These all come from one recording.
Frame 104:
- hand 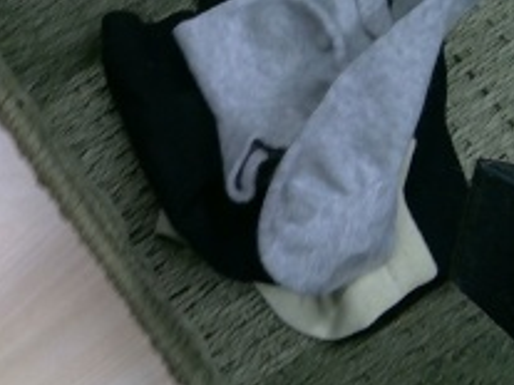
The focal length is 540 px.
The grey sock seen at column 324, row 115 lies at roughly 196 mm from the camera.
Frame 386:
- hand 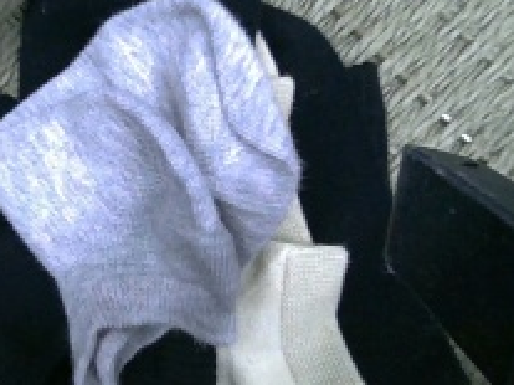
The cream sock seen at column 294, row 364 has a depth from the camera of 170 mm.
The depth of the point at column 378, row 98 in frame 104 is 197 mm.
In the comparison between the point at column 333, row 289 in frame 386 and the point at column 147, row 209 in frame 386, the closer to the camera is the point at column 147, row 209 in frame 386.
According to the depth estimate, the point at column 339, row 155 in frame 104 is 204 mm from the camera.
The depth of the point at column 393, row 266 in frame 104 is 234 mm.
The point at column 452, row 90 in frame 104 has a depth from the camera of 283 mm.
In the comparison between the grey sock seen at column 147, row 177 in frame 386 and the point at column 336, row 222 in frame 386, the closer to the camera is the grey sock seen at column 147, row 177 in frame 386.
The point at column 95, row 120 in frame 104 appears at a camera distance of 255 mm.
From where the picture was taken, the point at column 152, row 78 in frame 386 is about 131 mm away.
